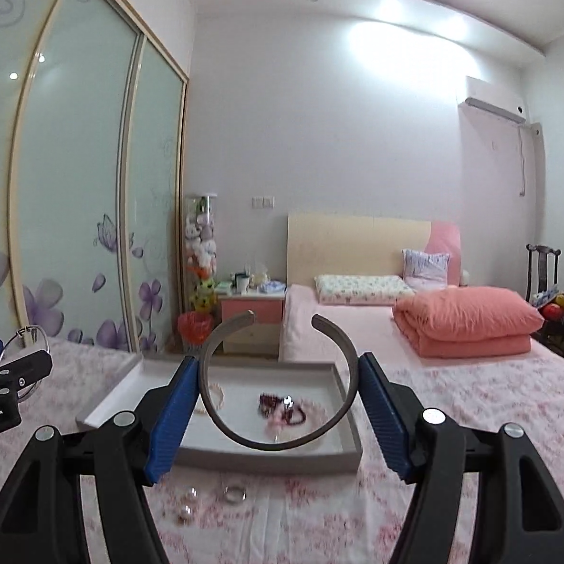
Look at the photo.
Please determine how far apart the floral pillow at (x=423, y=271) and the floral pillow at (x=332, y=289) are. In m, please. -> The direct distance between the floral pillow at (x=423, y=271) and the floral pillow at (x=332, y=289) works out to 0.786m.
